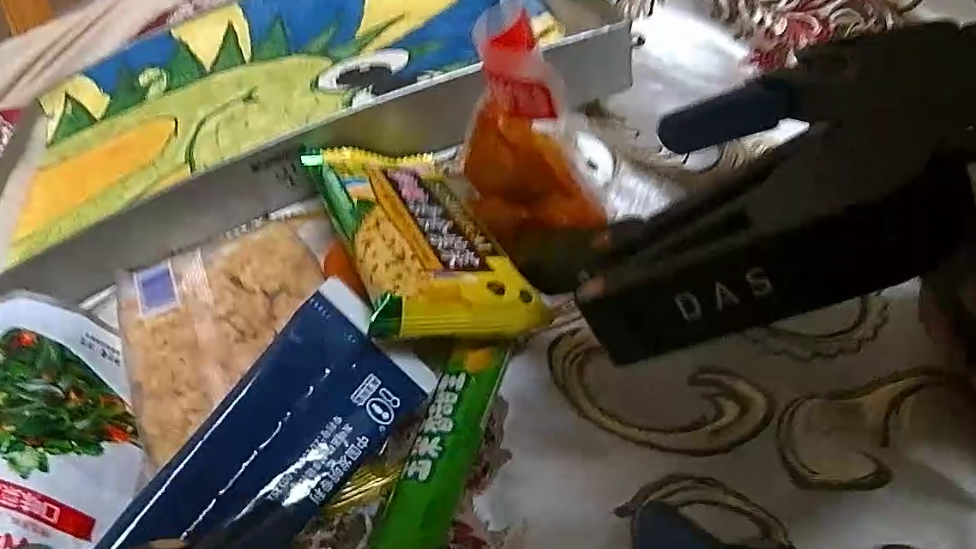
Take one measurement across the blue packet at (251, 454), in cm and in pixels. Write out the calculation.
Real span ~ 3.8 cm
Edges: (208, 417), (317, 512)
Apparent span = sqrt((317 - 208)**2 + (512 - 417)**2) = 145 px
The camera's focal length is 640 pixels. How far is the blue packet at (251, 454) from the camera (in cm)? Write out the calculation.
Depth = focal length * real span / apparent span = 640 * 3.8 / 145 = 16.8 cm
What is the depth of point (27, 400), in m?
0.164
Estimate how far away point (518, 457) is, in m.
0.184
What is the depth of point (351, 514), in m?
0.176
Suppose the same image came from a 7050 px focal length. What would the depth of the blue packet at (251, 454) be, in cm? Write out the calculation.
Depth = focal length * real span / apparent span = 7050 * 3.8 / 145 = 184.8 cm
